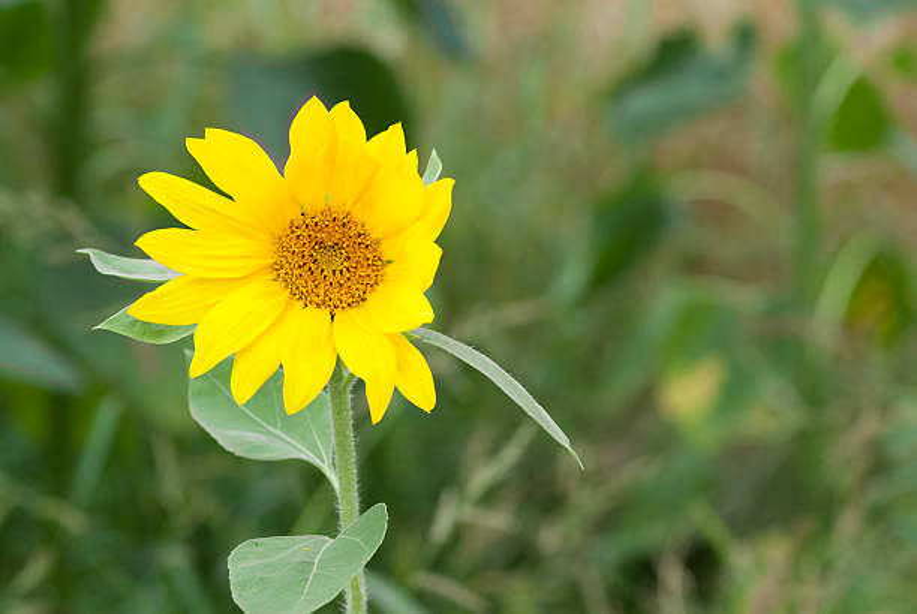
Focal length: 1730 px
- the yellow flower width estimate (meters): 0.11
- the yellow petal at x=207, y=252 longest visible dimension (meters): 0.05
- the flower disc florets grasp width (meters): 0.04
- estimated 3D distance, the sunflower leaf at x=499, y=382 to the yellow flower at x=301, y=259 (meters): 0.09
